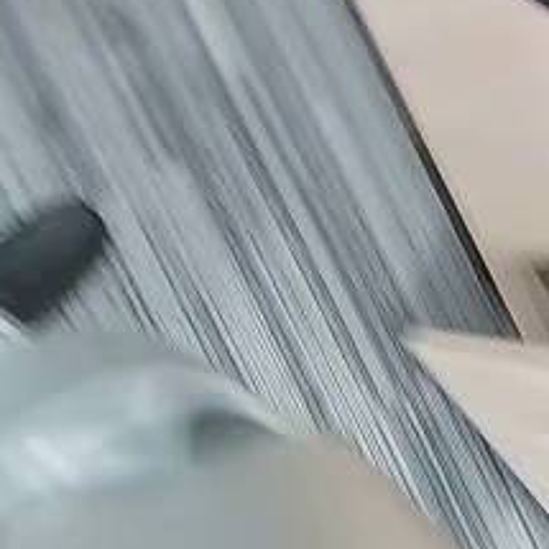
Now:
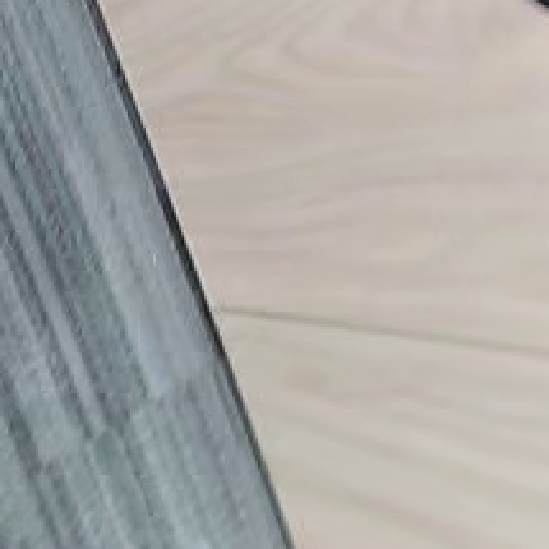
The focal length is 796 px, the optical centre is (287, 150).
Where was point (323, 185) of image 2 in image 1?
out of view
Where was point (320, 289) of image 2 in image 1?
out of view
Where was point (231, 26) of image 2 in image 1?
out of view
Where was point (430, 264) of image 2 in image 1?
out of view
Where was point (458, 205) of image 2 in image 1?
out of view
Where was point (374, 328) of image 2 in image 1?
out of view
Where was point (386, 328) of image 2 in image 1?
out of view
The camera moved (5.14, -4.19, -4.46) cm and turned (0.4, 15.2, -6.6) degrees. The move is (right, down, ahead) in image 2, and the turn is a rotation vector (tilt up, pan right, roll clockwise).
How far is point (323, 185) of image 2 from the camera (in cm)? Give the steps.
Same point in image 1: out of view, so can't triangulate
Depth: about 58.0 cm
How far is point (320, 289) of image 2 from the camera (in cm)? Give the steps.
Same point in image 1: out of view, so can't triangulate
Depth: about 63.7 cm
